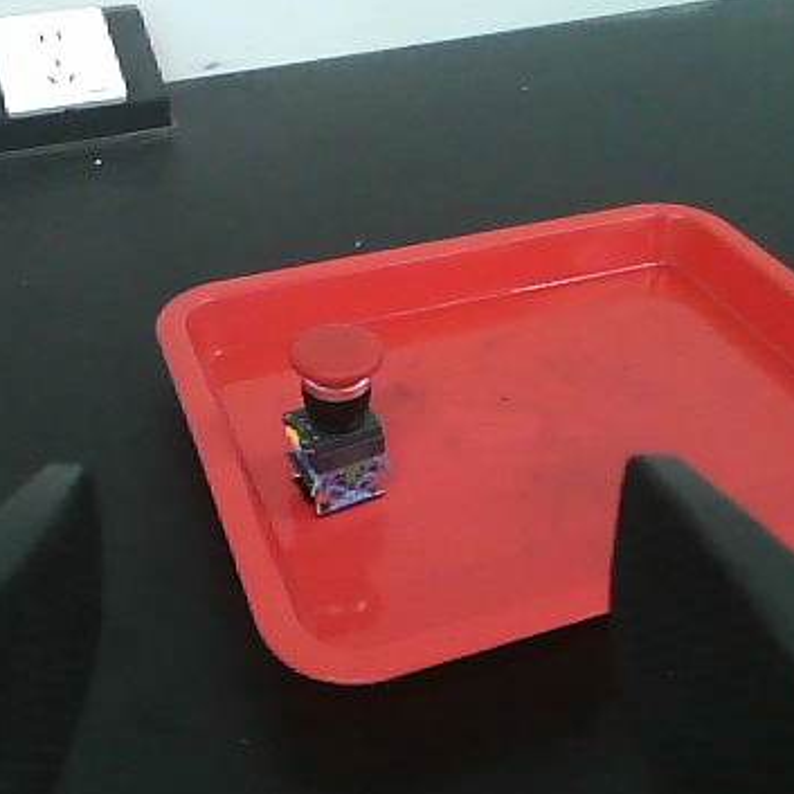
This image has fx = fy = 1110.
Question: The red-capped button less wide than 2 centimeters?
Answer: no

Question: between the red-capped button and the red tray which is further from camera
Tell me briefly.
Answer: That would be the red tray.

